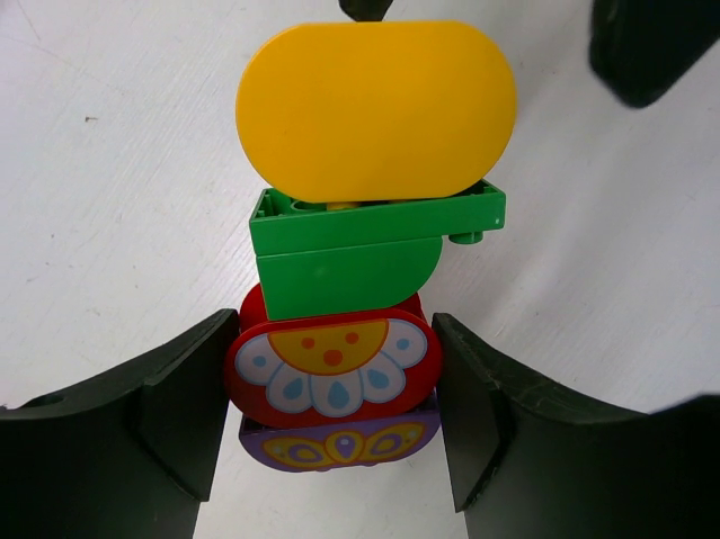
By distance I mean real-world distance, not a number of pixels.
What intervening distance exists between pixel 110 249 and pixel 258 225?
25.4 cm

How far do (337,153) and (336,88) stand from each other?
0.046 feet

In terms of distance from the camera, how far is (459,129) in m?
0.10

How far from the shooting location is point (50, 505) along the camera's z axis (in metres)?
0.06

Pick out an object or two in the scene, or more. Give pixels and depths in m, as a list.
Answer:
- purple brick [337,447]: 0.137 m
- red brick [332,365]: 0.124 m
- green brick [360,252]: 0.112 m

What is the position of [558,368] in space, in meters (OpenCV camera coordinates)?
(0.124, 0.062, 0.277)

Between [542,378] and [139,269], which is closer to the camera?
[542,378]

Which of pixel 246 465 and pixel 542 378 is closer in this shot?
pixel 542 378

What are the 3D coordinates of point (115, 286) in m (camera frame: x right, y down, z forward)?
(-0.174, 0.012, 0.308)

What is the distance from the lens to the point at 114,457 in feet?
0.23

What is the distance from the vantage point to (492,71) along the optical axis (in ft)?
0.32

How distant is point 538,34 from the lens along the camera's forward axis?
0.932ft

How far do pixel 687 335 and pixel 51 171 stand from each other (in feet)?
1.45

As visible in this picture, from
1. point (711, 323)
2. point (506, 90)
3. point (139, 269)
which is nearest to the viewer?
point (506, 90)

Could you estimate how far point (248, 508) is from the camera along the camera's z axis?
0.965 ft

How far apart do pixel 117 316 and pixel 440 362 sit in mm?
266

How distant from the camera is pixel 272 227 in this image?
4.22 inches

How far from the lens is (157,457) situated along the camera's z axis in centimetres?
8.5
